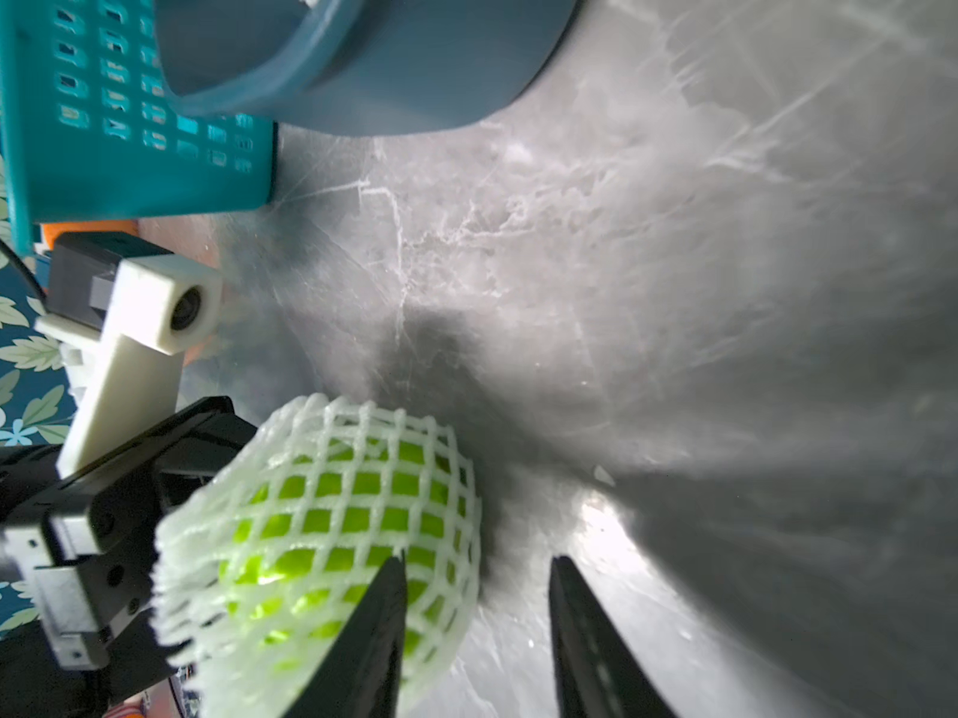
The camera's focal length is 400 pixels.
**fingertips to the dark blue-grey tub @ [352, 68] under 20 centimeters?**
yes

